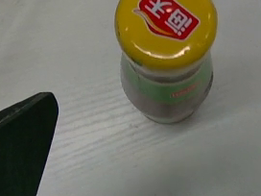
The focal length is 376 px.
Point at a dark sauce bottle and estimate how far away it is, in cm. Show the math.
Pixel: (167, 46)
Opposite edges: (121, 48), (210, 48)
Span in pixels = 210 − 121 = 89 px
Real span ≈ 2.8 cm
Distance = focal length × real span / span in pixels = 376 × 2.8 / 89 = 11.8 cm
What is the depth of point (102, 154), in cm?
28.6
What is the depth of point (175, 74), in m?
0.122
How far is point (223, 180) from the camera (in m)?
0.286
